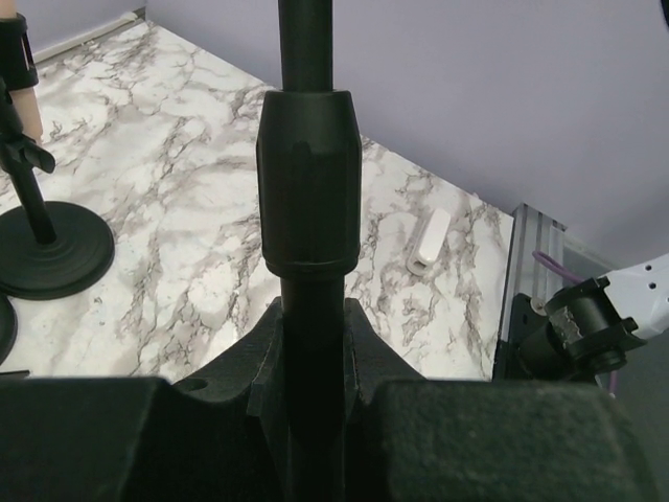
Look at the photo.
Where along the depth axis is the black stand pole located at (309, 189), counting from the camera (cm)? about 9.2 centimeters
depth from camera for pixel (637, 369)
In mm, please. about 572 millimeters
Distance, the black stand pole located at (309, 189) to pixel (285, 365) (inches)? about 1.8 inches
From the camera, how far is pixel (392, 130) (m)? about 0.700 meters
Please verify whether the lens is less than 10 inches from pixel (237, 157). no
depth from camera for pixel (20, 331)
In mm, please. about 358 millimeters
